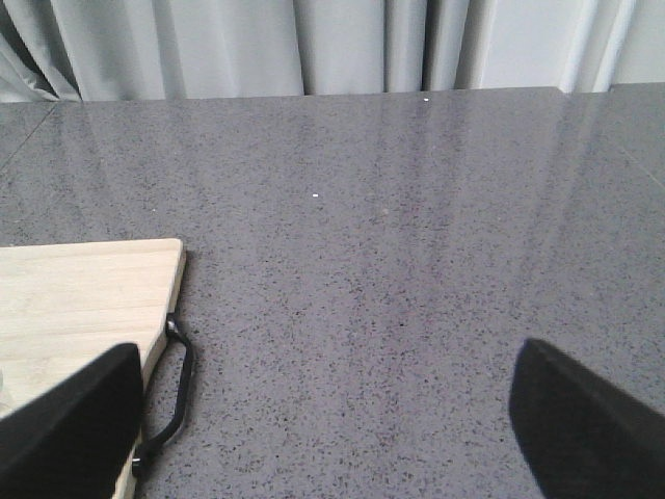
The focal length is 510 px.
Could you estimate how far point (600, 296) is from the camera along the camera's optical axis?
39.6 centimetres

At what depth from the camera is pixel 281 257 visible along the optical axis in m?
0.431

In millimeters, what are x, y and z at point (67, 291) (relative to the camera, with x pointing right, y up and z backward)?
(-196, -38, -373)

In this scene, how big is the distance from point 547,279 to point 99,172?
44.9cm

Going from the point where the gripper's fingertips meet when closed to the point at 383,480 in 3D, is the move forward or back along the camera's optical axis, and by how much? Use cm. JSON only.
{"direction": "forward", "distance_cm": 16.6}

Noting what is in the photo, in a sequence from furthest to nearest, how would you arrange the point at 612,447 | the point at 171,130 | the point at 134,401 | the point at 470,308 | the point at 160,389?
1. the point at 171,130
2. the point at 470,308
3. the point at 160,389
4. the point at 134,401
5. the point at 612,447

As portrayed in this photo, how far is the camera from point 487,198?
1.652ft

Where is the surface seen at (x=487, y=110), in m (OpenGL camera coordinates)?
(0.195, 0.165, -0.660)

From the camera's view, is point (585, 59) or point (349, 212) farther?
point (585, 59)

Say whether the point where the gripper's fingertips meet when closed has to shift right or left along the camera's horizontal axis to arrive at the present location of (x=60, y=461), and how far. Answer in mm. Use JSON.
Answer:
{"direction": "left", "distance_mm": 45}

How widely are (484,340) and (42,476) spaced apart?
12.72 inches

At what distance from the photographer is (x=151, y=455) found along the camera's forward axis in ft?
0.943

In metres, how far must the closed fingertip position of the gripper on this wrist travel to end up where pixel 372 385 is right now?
0.225

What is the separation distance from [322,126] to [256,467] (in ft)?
1.411

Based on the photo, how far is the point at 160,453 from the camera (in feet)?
0.968

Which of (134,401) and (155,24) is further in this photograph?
(155,24)

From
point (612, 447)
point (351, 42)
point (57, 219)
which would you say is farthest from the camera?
point (351, 42)

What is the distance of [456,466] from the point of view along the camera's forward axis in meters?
0.290

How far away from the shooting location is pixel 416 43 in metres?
0.668

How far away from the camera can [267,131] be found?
614 mm

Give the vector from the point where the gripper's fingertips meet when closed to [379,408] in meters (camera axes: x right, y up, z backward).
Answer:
(0.026, -0.074, -0.201)

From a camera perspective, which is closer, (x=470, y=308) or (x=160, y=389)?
(x=160, y=389)

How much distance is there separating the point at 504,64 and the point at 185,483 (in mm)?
642

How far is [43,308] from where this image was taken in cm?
36.1

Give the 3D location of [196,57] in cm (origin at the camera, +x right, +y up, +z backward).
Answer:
(-18.5, 23.9, -67.7)

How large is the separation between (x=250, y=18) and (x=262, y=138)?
158 mm

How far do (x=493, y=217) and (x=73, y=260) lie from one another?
14.24 inches
